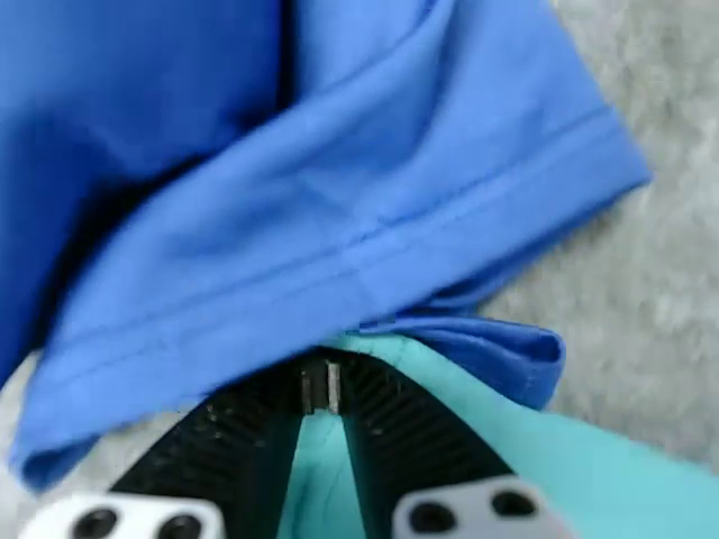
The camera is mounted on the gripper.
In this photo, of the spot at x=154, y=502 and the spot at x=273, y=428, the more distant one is the spot at x=273, y=428.
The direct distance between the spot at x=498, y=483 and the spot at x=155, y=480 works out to fifty-four millimetres.
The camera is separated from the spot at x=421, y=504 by seventy-four millimetres.
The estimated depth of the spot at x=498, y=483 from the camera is seventy-eight millimetres.
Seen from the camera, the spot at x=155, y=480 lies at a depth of eighty-two millimetres.
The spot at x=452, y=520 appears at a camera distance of seventy-three millimetres.
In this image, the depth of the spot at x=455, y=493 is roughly seventy-six millimetres.
